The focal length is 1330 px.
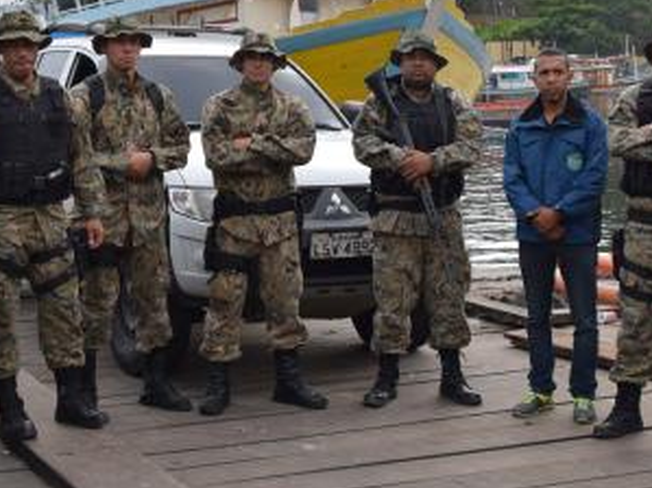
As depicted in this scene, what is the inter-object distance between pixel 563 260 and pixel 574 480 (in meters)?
1.28

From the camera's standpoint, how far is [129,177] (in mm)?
6270

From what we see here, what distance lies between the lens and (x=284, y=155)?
6.24 meters

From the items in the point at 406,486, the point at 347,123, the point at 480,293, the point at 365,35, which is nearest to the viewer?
the point at 406,486

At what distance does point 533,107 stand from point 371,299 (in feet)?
4.57

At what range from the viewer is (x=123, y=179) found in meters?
6.30

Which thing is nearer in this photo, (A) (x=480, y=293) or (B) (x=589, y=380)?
(B) (x=589, y=380)

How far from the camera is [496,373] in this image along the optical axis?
7365 mm

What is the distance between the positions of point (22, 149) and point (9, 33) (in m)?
0.51

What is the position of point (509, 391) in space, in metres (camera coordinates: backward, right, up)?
(-6.96, 0.94, -0.76)

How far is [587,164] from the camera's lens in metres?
6.20

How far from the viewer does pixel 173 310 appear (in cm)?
703

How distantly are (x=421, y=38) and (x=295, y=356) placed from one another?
5.55 feet

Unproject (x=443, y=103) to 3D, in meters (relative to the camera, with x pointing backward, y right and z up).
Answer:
(-6.52, 0.58, 0.69)

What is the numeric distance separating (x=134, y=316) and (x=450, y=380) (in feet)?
5.27

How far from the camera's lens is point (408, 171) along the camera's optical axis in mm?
6278

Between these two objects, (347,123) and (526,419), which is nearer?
(526,419)

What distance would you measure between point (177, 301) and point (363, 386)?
1.08 meters

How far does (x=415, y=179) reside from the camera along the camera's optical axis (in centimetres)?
630

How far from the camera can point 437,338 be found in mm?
6636

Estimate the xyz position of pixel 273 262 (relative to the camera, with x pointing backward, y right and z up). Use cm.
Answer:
(-639, -25, -9)

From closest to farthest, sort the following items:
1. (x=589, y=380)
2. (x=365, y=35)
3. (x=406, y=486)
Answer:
(x=406, y=486)
(x=589, y=380)
(x=365, y=35)
